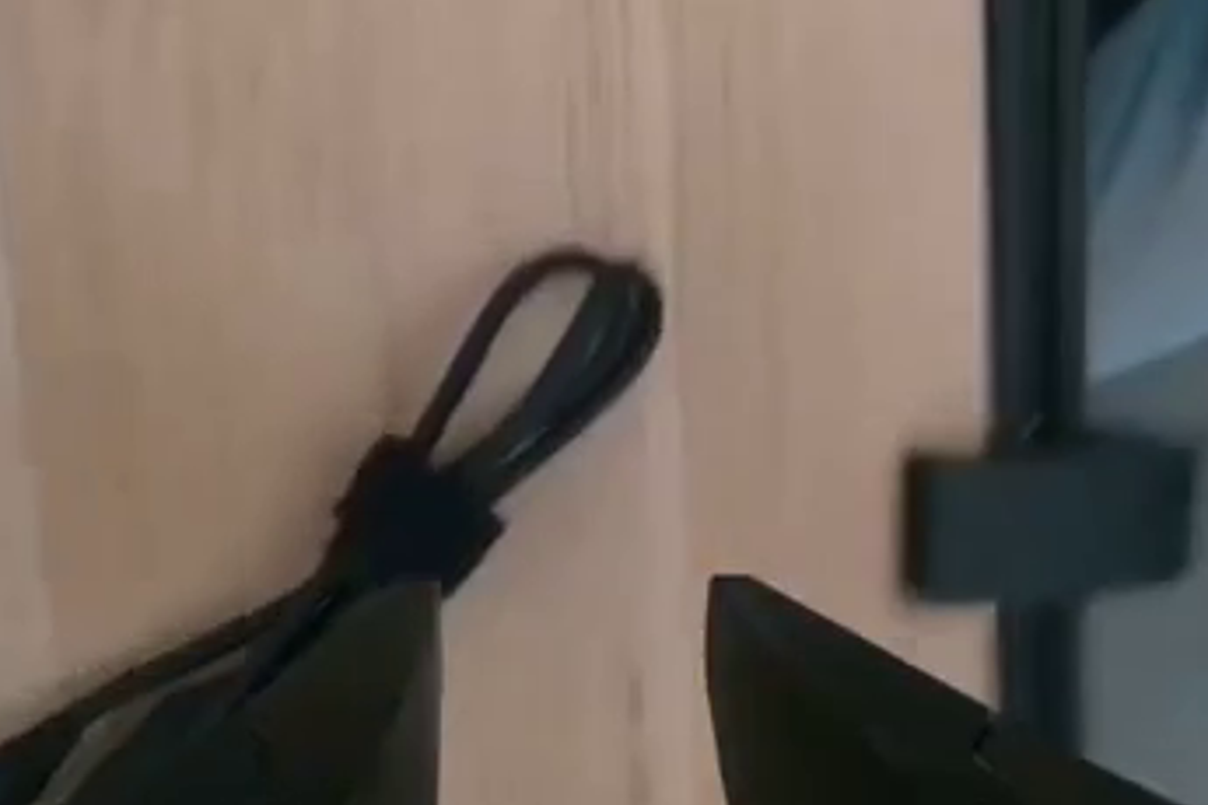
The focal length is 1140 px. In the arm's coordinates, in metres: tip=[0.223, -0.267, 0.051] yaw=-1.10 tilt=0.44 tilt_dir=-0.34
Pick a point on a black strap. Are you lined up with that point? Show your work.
Black strap: pixel (418, 519)
Where the gripper would land: (433, 556)
Error right in the image ≈ -0.002 m
Error up in the image ≈ 0.005 m
Image right, in the arm's axes = (cos(yaw), sin(yaw)) = (cos(-1.10), sin(-1.10)) = (0.454, -0.891)
Image up, in the arm's axes = (-sin(yaw), cos(yaw)) = (0.891, 0.454)
Move = error right · image right + error up · image up = -0.002 · (0.454, -0.891) + 0.005 · (0.891, 0.454) = (0.004, 0.004) m
New position = tip + move = (0.223, -0.267) + (0.004, 0.004) = (0.227, -0.263) m
Distance to move = √(0.004² + 0.004²) = 0.006 m
Lined up (within 0.02 m)? 0.006 < 0.02, so yes
